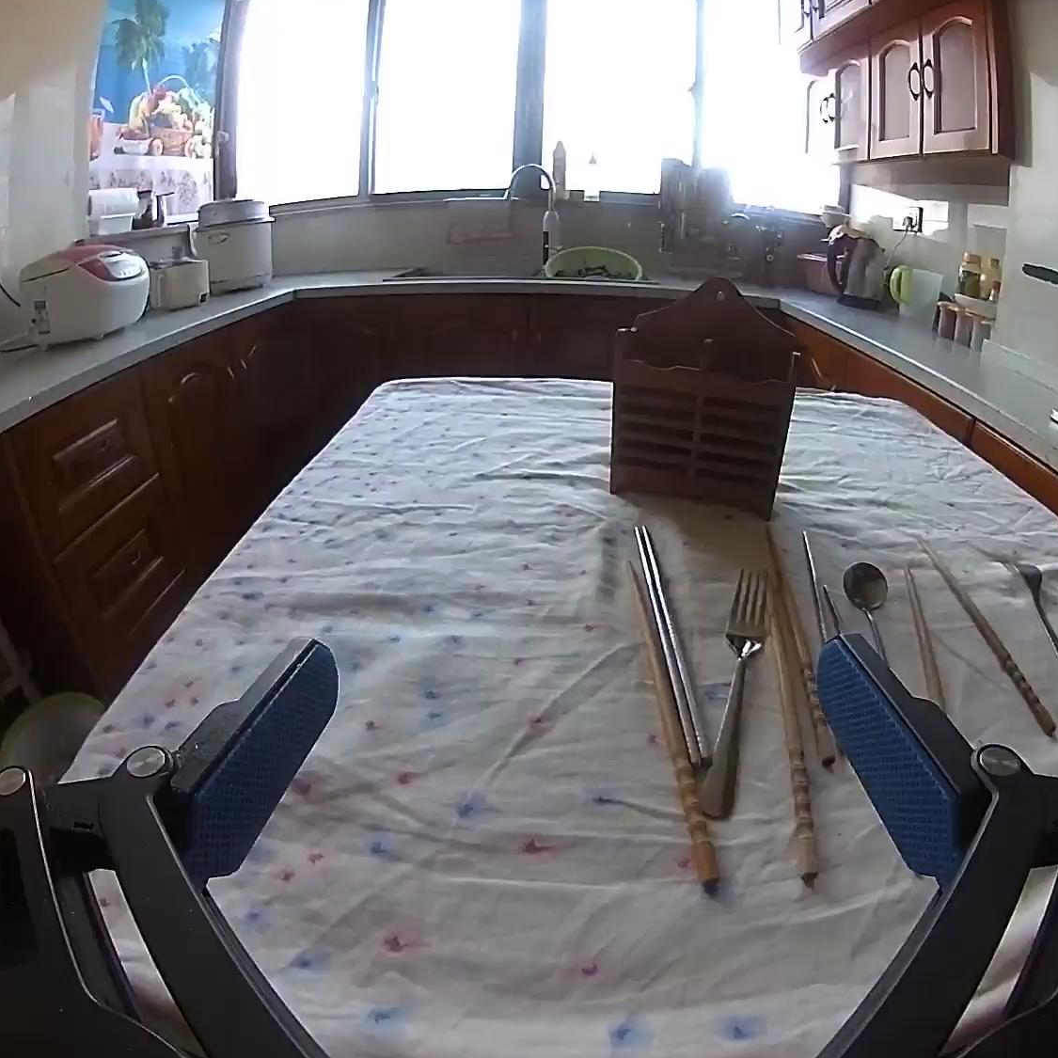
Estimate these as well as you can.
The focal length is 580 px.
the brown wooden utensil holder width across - 14.5 centimetres
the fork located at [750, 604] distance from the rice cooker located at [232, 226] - 181.9 centimetres
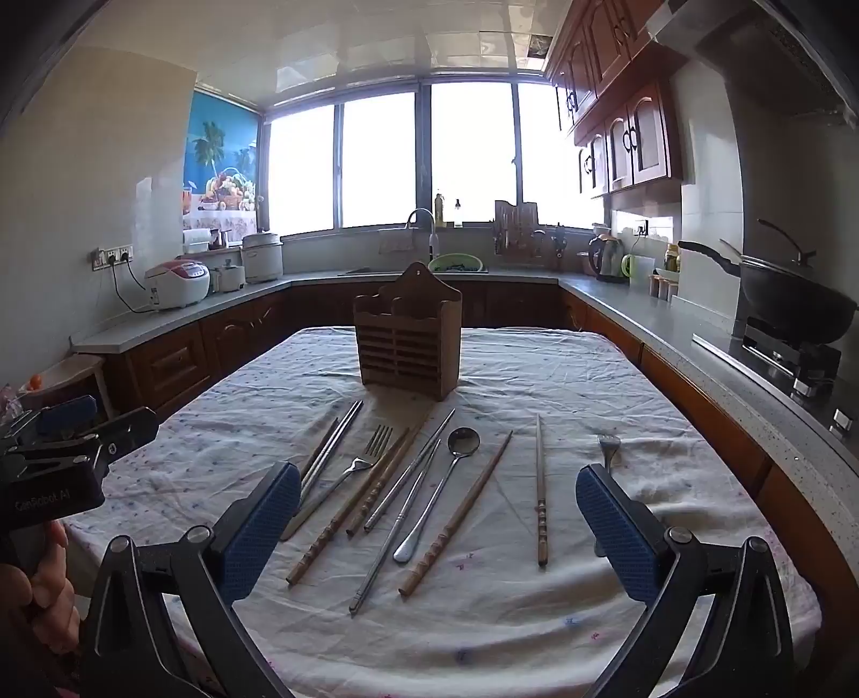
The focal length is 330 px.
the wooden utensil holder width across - 15.9 centimetres
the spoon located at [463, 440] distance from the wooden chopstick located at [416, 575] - 17.2 centimetres
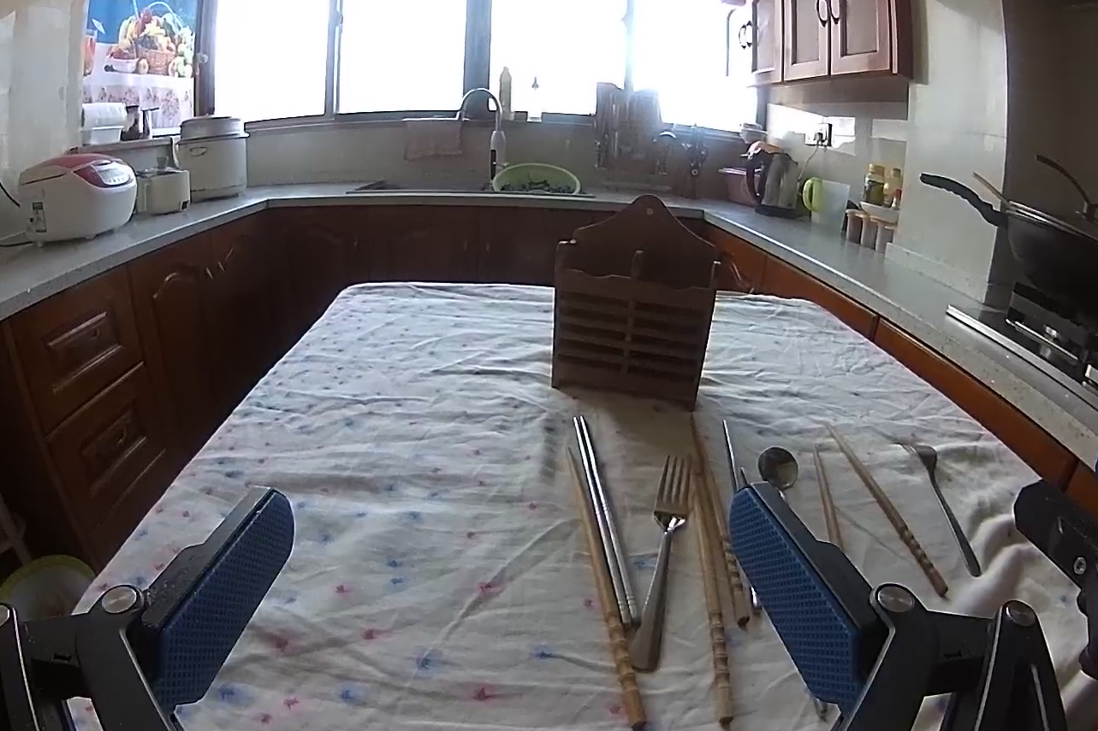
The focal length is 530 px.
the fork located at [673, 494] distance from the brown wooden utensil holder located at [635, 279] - 19.2 centimetres
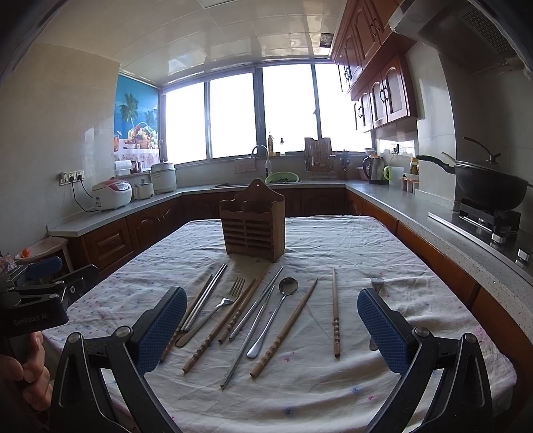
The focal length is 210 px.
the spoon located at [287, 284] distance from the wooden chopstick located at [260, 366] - 17.4 centimetres
